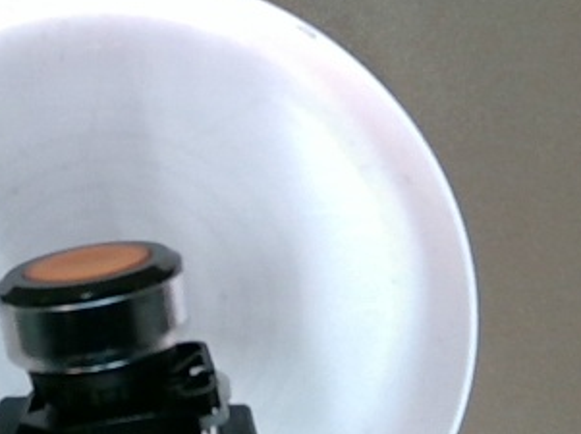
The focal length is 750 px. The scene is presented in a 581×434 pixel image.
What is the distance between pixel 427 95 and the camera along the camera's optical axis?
20.0 cm

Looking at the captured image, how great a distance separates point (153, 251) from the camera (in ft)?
0.449

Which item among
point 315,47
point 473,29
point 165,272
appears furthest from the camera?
point 473,29

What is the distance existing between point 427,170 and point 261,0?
0.058 metres

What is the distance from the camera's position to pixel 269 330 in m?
0.205

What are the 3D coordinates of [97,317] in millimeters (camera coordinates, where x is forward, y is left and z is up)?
(118, 31, -16)

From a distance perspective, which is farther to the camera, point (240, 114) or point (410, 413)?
point (410, 413)

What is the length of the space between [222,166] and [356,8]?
0.053 metres

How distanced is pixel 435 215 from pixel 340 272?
2.9cm

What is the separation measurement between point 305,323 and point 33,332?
98mm

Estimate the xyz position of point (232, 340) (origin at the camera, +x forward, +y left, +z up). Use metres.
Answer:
(0.205, 0.016, -0.033)

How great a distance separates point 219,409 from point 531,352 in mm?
123

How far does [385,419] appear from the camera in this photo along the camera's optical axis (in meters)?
0.212

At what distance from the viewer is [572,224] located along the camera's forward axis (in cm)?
21.5

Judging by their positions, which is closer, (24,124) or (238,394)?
(24,124)

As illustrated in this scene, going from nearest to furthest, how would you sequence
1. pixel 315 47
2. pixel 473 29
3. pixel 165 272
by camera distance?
pixel 165 272 < pixel 315 47 < pixel 473 29

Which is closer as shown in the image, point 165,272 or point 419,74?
point 165,272

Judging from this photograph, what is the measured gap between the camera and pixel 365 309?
0.205 metres

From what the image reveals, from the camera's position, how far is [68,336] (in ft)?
0.387

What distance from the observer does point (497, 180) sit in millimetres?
209

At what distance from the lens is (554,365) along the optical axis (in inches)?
8.89

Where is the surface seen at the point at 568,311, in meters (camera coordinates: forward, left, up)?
(0.222, -0.076, -0.026)

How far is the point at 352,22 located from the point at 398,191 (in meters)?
0.045
